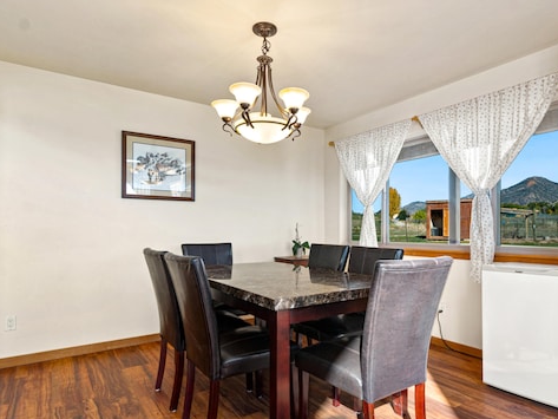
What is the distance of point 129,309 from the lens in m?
3.51

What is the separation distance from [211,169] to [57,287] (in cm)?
181

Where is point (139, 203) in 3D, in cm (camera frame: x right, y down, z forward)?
(-133, -5, 362)

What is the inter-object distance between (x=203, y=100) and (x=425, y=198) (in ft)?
8.10

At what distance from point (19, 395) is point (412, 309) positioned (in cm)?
253

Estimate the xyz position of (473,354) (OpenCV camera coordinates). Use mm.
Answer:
(1642, 1225, 3041)

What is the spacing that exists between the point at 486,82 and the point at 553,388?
2313 millimetres

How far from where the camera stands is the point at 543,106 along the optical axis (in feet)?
8.59

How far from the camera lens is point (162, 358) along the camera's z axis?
2475 mm

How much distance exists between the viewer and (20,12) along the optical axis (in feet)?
7.78

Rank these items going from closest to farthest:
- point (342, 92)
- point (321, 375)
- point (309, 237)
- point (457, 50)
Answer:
point (321, 375), point (457, 50), point (342, 92), point (309, 237)

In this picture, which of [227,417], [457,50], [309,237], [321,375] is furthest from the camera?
[309,237]

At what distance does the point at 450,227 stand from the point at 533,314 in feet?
4.28

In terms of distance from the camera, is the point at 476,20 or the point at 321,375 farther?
the point at 476,20

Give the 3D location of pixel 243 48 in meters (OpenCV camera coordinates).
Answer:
(-0.25, -1.16, 2.77)

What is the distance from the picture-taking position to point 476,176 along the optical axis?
119 inches

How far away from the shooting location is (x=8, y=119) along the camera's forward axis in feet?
10.1

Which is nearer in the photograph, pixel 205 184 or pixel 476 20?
pixel 476 20

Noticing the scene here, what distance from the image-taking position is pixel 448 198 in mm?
3446

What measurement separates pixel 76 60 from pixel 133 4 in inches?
42.4

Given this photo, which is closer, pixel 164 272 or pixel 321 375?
pixel 321 375

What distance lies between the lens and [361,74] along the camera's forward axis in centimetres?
319

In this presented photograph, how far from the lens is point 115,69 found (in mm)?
3170
